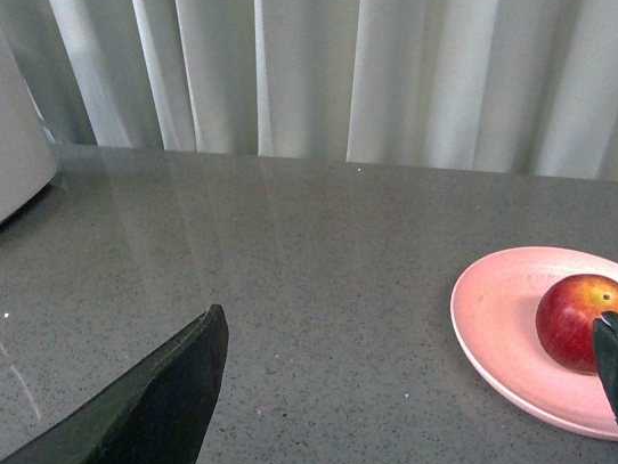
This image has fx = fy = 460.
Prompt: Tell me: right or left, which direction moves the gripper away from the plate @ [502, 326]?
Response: Left

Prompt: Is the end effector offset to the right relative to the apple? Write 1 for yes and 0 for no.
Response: 0

